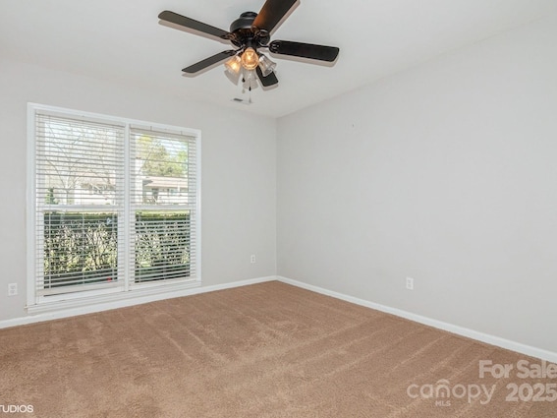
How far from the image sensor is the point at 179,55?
9.90 ft

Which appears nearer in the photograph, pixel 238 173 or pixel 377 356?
pixel 377 356

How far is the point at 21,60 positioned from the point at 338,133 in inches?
139

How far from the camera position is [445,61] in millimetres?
3090

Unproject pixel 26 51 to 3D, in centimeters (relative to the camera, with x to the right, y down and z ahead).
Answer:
(-237, -147, 290)

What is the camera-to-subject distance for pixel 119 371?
2.23m

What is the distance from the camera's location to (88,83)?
11.4 ft

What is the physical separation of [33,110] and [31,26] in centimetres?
95

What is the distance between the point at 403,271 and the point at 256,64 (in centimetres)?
254

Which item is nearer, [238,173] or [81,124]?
[81,124]

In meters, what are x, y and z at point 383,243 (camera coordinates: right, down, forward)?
(1.18, 0.39, 3.64)

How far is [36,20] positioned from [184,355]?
2.89m

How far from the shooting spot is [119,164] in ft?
12.1

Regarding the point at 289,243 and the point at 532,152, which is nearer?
the point at 532,152

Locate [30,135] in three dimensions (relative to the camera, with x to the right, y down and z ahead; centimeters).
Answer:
(-252, -75, 314)

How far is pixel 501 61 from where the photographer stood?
9.00 feet

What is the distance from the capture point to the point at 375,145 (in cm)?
372

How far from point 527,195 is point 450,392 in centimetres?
164

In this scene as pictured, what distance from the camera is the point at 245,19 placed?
6.90ft

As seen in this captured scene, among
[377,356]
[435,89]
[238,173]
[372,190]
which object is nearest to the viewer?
[377,356]

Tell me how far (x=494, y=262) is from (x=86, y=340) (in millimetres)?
3585

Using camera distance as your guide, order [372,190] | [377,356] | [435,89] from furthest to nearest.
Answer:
[372,190] → [435,89] → [377,356]

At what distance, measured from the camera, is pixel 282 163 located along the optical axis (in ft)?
16.5
